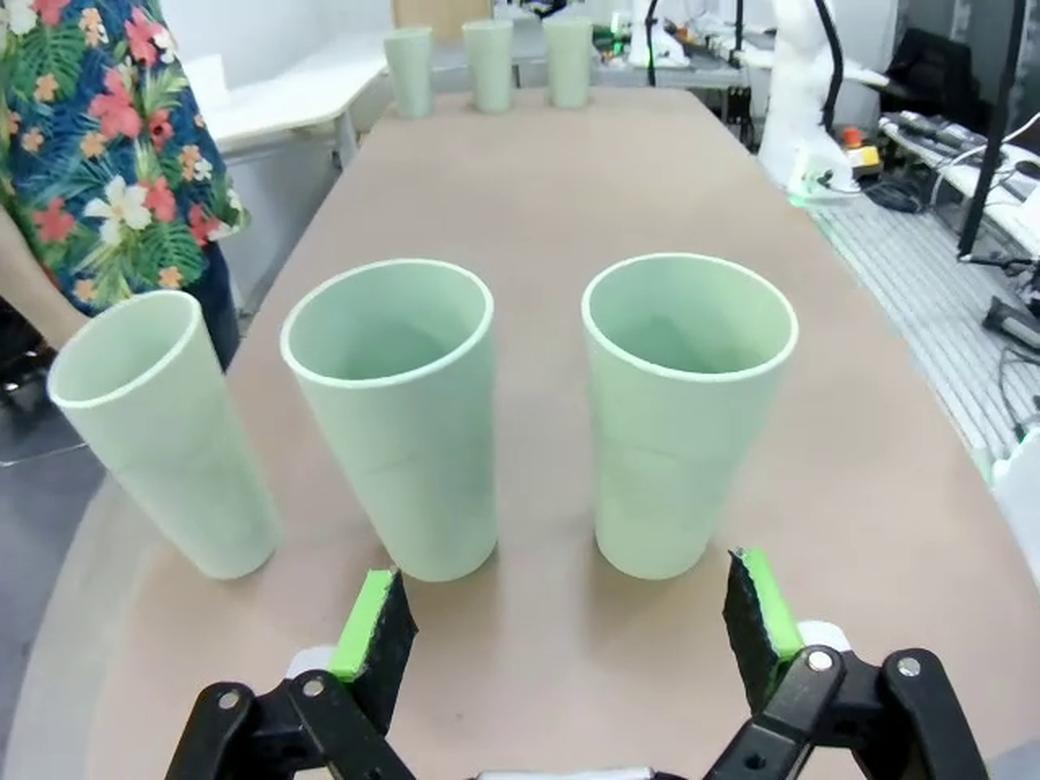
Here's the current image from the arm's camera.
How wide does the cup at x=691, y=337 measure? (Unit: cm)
7.3 cm
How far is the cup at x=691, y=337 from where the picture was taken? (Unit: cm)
28.1 cm
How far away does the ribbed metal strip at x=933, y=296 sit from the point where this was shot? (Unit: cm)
75.3 cm
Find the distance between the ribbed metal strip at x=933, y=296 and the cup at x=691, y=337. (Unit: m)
0.742 m
